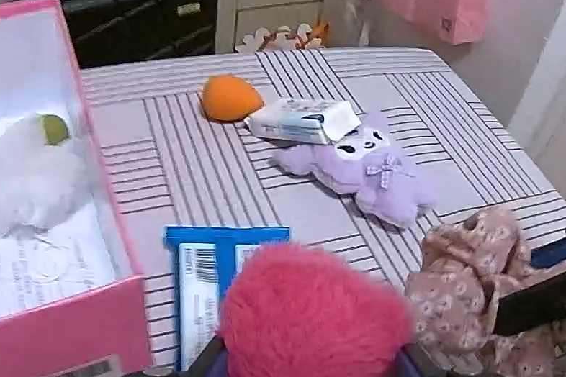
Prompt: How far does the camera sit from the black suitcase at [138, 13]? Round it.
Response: Around 89 cm

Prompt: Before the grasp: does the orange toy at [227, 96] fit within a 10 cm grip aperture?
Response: Yes

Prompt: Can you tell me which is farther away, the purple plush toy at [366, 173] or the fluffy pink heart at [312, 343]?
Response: The purple plush toy

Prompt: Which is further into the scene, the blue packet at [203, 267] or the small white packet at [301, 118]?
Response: The small white packet

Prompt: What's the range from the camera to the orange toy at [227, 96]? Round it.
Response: Around 43 cm

